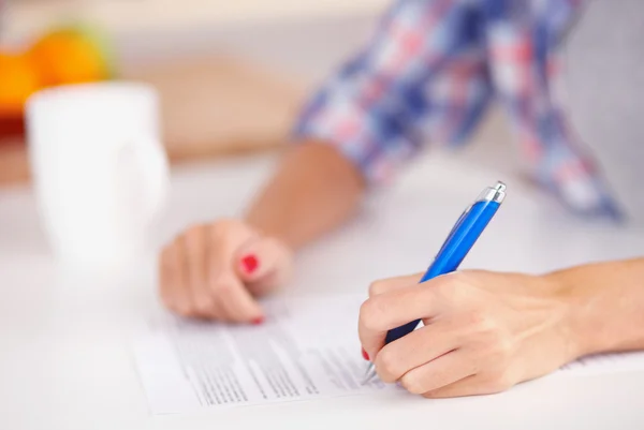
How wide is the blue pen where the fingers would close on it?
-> 0.4 in
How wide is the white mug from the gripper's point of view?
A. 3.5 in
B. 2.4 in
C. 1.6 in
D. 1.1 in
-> A
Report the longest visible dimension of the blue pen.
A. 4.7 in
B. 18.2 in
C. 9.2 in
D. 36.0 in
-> A
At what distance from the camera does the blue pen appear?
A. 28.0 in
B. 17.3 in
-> A
